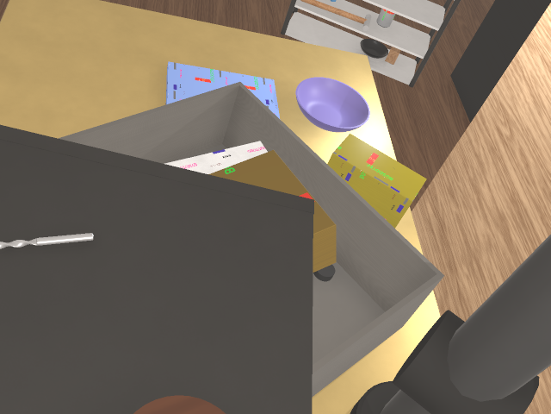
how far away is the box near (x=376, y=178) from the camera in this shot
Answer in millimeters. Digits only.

925

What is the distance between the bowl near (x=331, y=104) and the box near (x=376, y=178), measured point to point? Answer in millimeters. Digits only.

265

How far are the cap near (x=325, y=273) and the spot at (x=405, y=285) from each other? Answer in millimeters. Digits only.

108

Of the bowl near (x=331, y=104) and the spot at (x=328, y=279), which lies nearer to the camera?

spot at (x=328, y=279)

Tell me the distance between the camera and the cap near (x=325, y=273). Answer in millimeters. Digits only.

856

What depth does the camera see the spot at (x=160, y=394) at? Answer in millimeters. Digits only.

285

